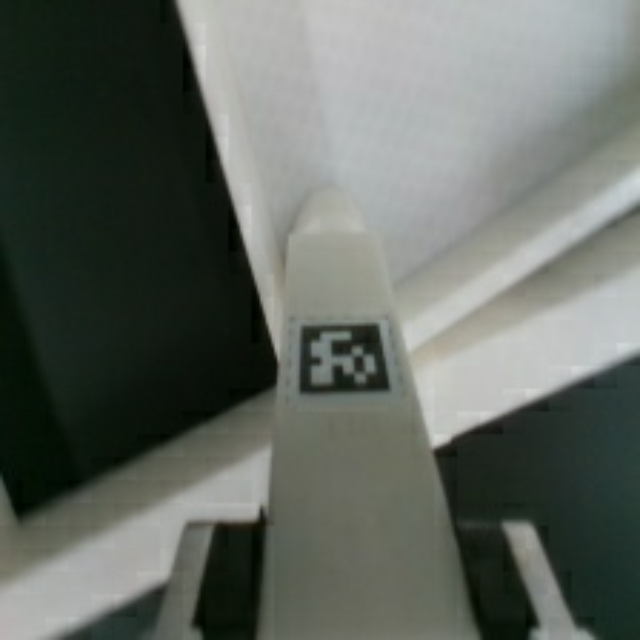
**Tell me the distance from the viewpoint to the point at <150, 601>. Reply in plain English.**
I'd estimate 23.4cm.

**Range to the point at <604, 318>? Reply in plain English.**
About 17.3cm.

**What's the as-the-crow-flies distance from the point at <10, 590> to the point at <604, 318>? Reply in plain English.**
~25.0cm

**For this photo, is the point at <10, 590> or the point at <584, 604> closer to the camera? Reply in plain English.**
Pretty sure it's the point at <10, 590>.

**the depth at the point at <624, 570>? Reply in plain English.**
That's 23.5cm.

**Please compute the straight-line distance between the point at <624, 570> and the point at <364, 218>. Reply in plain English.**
About 17.6cm.

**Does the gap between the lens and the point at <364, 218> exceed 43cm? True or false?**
False

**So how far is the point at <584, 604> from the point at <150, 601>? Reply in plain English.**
They're about 22.7cm apart.

